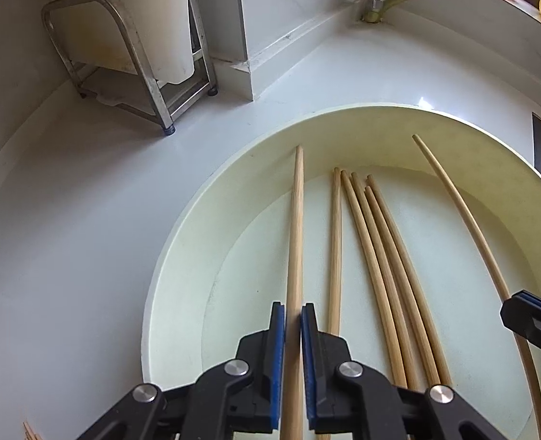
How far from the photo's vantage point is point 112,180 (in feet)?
0.872

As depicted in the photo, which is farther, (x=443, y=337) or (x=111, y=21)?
(x=111, y=21)

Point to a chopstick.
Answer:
(296, 223)

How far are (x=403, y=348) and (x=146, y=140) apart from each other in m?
0.300

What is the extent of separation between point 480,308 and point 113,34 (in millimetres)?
362

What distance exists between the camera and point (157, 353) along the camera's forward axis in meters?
0.118

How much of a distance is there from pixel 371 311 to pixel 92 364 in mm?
216

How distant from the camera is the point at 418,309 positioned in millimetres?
165

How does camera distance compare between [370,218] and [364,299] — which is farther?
[370,218]

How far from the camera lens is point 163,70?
0.210 metres

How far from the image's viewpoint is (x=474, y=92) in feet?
1.026

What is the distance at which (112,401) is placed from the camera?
0.170 meters

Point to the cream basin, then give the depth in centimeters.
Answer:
[461, 127], 17.1 centimeters

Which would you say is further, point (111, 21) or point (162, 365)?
point (111, 21)

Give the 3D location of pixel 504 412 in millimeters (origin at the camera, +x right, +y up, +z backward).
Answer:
(162, -133, -123)

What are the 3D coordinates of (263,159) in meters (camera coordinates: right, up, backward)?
(-0.004, 0.036, -0.173)

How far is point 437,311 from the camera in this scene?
16.5 cm

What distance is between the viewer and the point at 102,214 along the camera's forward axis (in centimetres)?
24.8

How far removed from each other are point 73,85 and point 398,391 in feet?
1.598
